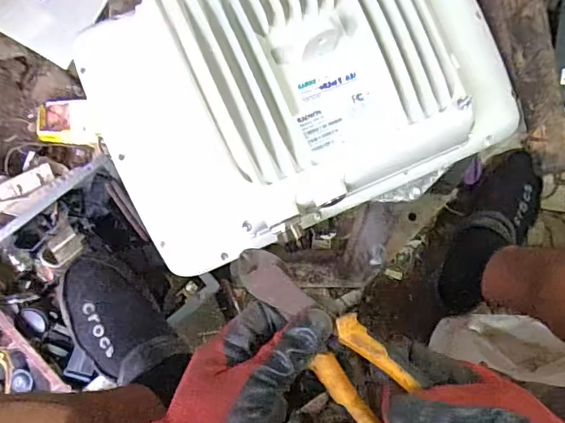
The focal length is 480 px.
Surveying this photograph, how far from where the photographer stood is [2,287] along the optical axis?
731 mm

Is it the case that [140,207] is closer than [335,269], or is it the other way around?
[140,207]

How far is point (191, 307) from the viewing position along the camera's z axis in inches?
25.74

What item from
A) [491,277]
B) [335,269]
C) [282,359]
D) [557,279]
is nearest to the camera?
[282,359]

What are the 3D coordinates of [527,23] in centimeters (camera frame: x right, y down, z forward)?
(21.6, -16.3, 43.6)

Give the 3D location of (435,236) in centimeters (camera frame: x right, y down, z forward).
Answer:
(25.2, 4.4, 77.9)

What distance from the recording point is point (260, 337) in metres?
0.307

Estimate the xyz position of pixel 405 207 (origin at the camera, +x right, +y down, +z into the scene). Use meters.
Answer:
(0.201, -0.004, 0.775)

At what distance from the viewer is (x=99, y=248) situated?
713 millimetres

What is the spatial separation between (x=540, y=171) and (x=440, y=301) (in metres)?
0.369

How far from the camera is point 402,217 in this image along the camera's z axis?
0.778 metres

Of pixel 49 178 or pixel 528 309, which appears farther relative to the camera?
pixel 49 178

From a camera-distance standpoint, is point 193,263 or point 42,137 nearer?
point 193,263

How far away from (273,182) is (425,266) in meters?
0.486

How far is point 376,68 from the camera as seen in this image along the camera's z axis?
39.6cm

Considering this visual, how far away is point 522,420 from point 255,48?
1.035 feet

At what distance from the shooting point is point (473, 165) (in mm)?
770

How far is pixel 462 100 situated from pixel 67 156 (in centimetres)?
65.6

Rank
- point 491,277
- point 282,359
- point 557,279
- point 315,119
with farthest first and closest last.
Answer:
point 491,277 → point 557,279 → point 315,119 → point 282,359

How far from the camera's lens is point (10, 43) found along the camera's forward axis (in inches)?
32.89

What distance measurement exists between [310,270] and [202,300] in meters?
0.185

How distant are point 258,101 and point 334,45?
76 mm

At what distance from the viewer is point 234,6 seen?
0.393 meters
